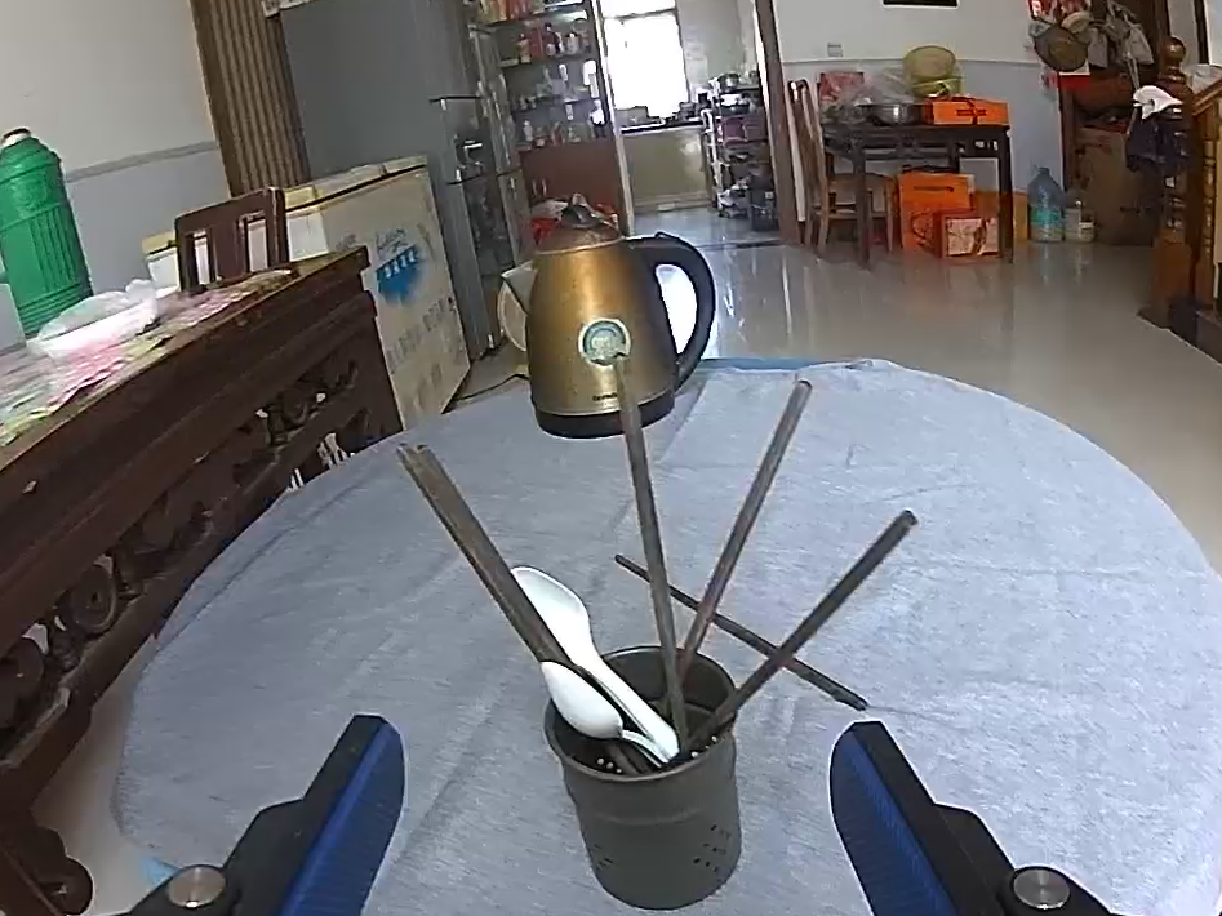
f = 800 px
**Question:** Does the carved wooden sideboard near (x=54, y=561) have to move farther from or closer to the camera to get to the brass-coloured kettle?
(a) farther (b) closer
**Answer:** (a)

**Question:** How far should the grey-blue cloth near (x=1044, y=648) move left/right, up/down and forward/back, in the camera's frame, to reach where the brass-coloured kettle near (x=599, y=333) is?
(a) right by 27.6 centimeters, up by 26.1 centimeters, forward by 33.6 centimeters (b) left by 27.6 centimeters, down by 26.1 centimeters, forward by 33.6 centimeters (c) left by 27.6 centimeters, up by 26.1 centimeters, forward by 33.6 centimeters (d) right by 27.6 centimeters, down by 26.1 centimeters, forward by 33.6 centimeters
**Answer:** (c)

**Question:** Which way across the photo must the utensil holder near (x=657, y=835) be dragged so that it reaches the grey-blue cloth near (x=1044, y=648)? Pick right or left.
(a) right (b) left
**Answer:** (a)

**Question:** From the utensil holder near (x=657, y=835), in which camera directions and by how much does the carved wooden sideboard near (x=54, y=561) lie? Left/right, up/down, forward/back please.
(a) right by 43.9 centimeters, down by 9.4 centimeters, forward by 19.4 centimeters (b) left by 43.9 centimeters, up by 9.4 centimeters, forward by 19.4 centimeters (c) left by 43.9 centimeters, down by 9.4 centimeters, forward by 19.4 centimeters (d) right by 43.9 centimeters, up by 9.4 centimeters, forward by 19.4 centimeters
**Answer:** (b)

**Question:** Robot gripper fingers open to 50 centimeters: is the brass-coloured kettle too wide to fit between them?
(a) Yes (b) No
**Answer:** (b)

